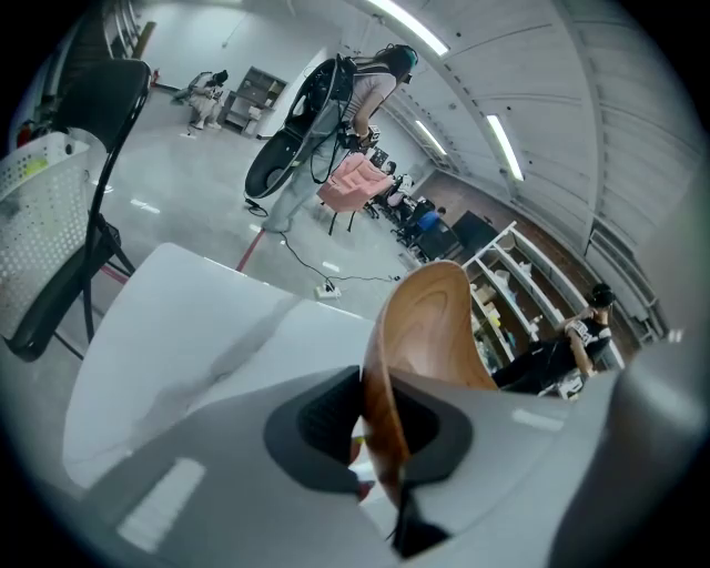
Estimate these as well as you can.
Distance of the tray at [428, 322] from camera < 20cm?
Yes
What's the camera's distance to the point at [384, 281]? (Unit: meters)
Approximately 1.884m.
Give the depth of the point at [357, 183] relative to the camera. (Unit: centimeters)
Close to 183.2cm.
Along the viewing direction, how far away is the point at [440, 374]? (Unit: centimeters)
15.9cm.
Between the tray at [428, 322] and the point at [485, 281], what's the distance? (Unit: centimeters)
Around 363.4cm, point to point.
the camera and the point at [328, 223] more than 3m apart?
No
